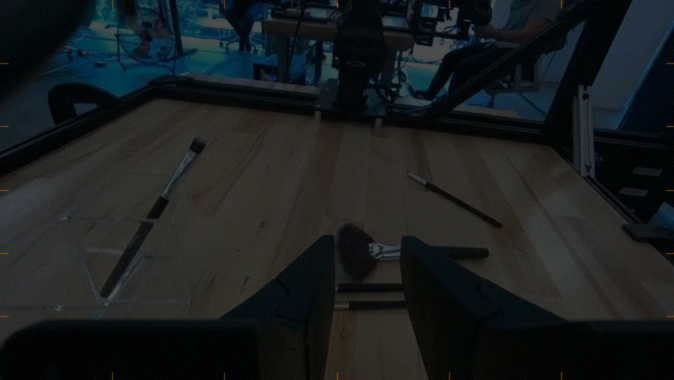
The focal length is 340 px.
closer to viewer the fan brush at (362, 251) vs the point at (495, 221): the fan brush at (362, 251)
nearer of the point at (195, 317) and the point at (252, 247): the point at (195, 317)
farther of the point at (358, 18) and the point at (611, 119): the point at (611, 119)
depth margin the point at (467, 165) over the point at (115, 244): 20 centimeters
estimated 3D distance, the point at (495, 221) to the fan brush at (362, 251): 17 centimeters
